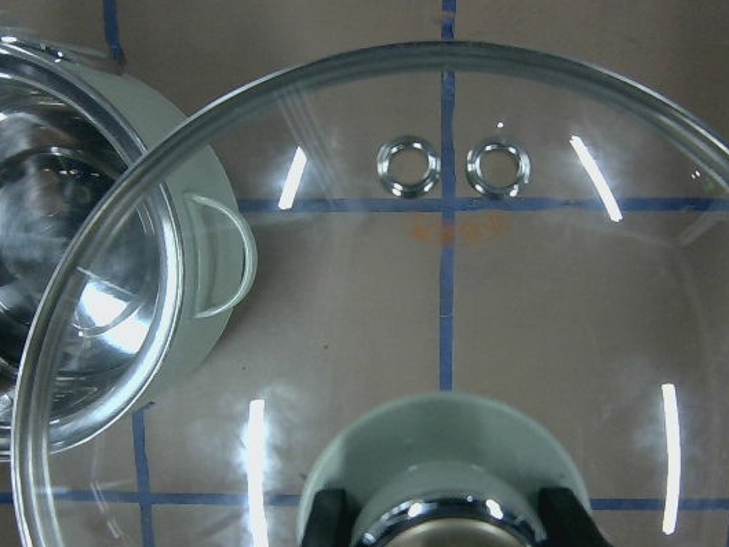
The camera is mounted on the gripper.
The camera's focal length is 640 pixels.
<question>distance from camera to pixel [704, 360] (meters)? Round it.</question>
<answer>0.47</answer>
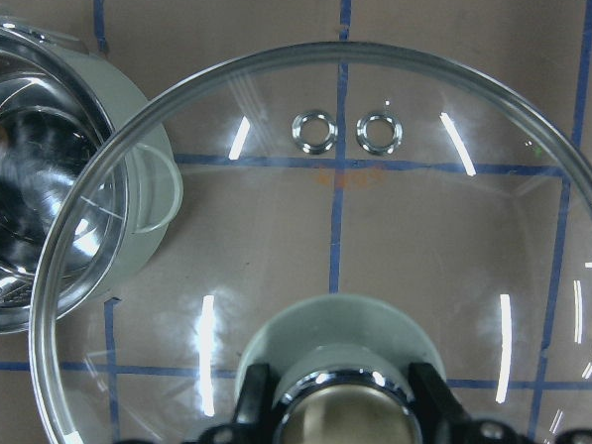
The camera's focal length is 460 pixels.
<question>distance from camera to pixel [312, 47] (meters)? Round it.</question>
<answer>0.17</answer>
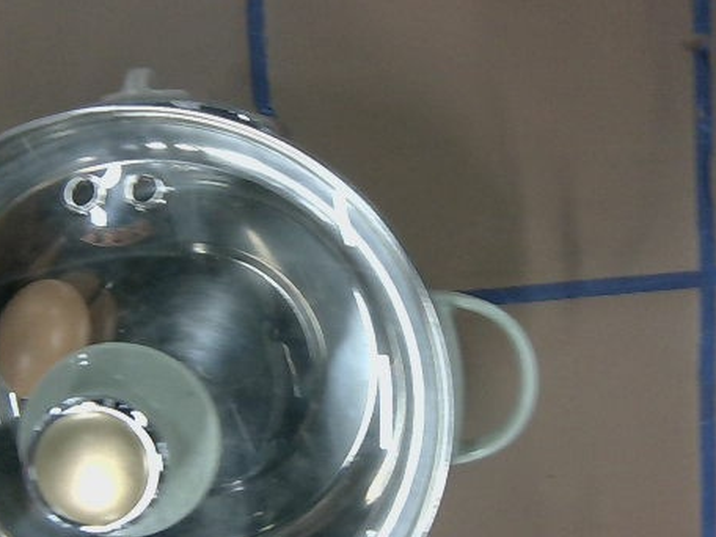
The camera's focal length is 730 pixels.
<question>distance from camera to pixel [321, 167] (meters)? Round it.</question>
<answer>0.29</answer>
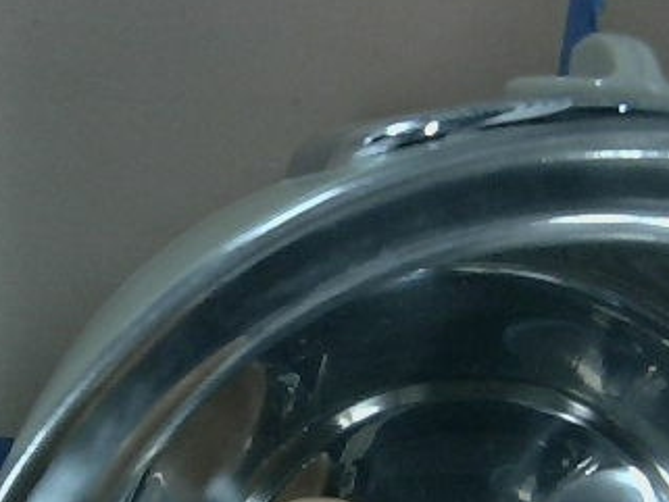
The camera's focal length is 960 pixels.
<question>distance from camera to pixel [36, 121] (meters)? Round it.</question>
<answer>0.27</answer>
